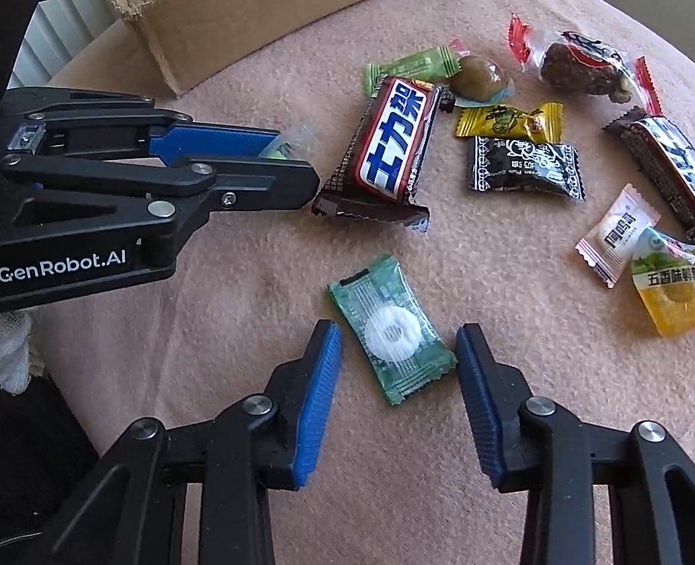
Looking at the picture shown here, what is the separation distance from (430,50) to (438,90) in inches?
1.46

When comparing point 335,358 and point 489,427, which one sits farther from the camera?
point 335,358

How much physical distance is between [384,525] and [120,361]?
0.377 ft

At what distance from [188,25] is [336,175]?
0.393 feet

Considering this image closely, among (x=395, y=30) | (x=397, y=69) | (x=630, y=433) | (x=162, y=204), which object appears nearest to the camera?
(x=630, y=433)

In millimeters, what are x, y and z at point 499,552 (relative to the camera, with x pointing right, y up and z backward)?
(45, -91, -95)

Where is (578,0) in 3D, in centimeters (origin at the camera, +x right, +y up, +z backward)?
(16.4, 20.2, -18.3)

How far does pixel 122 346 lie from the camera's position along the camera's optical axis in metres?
0.14

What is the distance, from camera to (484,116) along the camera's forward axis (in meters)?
0.15

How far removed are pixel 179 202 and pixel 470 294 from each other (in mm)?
97

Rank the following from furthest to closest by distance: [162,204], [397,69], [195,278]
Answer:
[397,69]
[195,278]
[162,204]

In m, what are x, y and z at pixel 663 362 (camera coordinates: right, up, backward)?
(0.117, -0.036, -0.107)

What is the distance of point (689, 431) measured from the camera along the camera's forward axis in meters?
0.09

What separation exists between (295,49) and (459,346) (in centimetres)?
18.1

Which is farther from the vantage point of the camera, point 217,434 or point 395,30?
point 395,30

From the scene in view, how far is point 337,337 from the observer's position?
0.12 meters

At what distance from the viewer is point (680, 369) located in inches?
4.09

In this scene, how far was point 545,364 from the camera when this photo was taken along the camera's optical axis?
116mm

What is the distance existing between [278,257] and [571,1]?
264 mm

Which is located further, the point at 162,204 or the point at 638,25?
the point at 638,25

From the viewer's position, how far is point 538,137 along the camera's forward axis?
0.14 metres

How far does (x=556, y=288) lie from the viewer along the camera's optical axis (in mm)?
125

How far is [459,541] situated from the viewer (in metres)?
0.10
